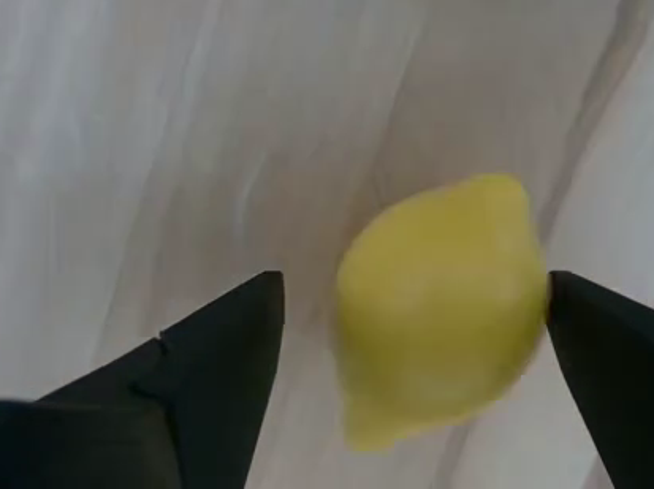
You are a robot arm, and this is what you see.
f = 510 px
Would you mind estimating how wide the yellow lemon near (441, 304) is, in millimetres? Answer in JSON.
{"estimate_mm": 44}

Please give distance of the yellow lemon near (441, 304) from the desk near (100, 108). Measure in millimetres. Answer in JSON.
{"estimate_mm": 81}

